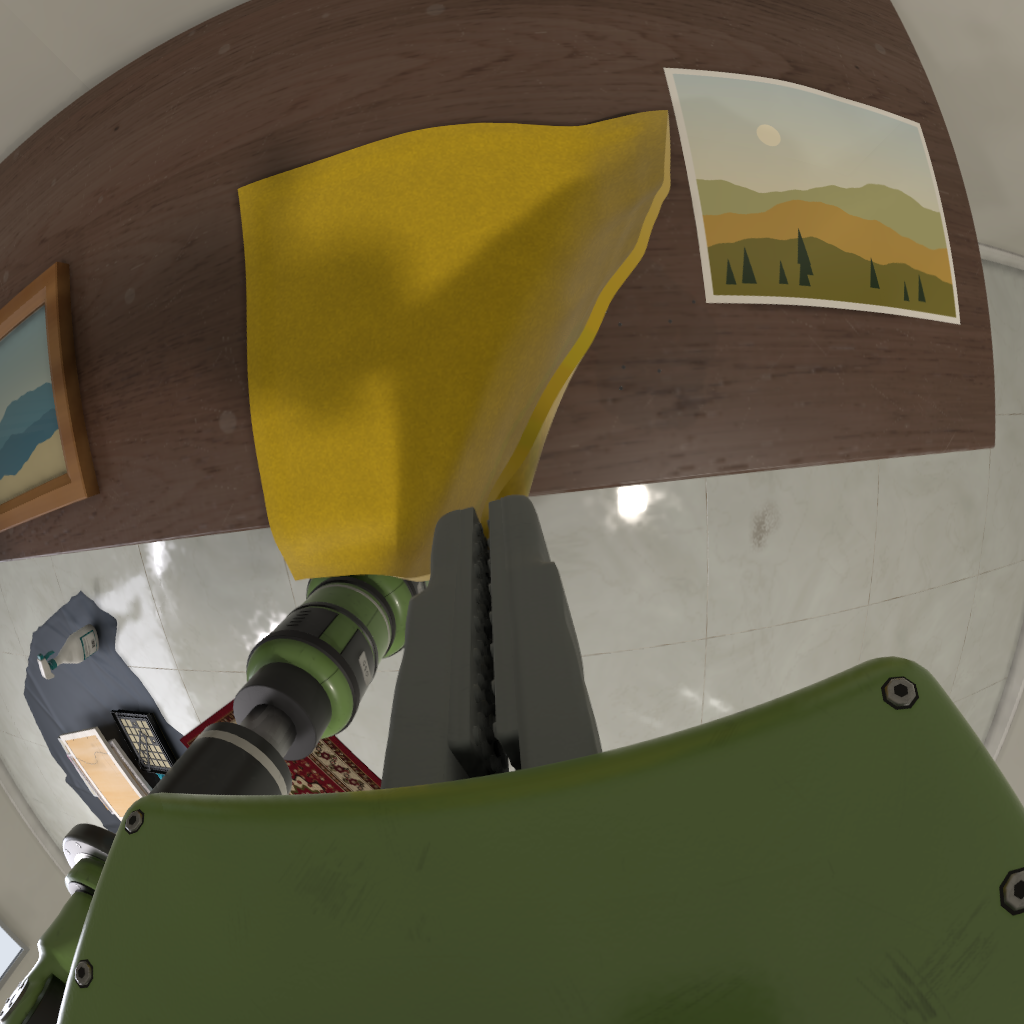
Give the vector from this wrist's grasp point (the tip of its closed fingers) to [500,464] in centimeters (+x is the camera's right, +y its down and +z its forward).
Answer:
(0.1, -1.9, 7.0)

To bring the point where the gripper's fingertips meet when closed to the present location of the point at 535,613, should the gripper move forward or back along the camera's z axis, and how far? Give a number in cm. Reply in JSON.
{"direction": "back", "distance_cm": 6.3}

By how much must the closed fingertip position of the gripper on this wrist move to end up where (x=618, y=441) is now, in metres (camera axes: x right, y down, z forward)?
(0.065, -0.037, 0.124)

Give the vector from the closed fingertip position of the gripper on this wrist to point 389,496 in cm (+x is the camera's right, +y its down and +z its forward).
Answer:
(-6.4, -0.7, 13.1)

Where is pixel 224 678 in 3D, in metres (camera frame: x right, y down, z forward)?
(-0.851, 0.493, 1.247)

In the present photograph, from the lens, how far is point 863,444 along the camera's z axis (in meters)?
0.26

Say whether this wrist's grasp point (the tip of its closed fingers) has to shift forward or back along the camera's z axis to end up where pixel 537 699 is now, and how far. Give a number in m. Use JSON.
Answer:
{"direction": "back", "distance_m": 0.079}

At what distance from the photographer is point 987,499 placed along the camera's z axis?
3.426ft

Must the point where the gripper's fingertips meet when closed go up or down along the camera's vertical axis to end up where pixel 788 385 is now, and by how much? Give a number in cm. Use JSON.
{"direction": "up", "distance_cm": 7.3}

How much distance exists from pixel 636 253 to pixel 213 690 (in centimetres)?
159.1

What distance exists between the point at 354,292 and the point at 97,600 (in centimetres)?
164.9

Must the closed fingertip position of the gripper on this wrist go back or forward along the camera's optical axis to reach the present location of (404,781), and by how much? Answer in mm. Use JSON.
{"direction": "back", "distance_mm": 86}

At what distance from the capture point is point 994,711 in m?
1.23

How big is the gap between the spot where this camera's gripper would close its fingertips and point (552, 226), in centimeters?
18.0

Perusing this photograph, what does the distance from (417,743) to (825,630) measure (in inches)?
55.97

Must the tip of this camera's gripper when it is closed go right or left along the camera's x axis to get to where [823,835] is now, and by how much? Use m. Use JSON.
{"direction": "right", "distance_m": 0.032}

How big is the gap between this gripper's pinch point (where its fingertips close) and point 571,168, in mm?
210

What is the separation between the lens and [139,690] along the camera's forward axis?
4.213 ft

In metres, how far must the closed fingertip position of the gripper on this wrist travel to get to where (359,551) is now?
0.17

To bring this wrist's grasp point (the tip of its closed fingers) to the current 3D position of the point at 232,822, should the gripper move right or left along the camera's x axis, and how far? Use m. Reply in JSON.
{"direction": "left", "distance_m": 0.027}
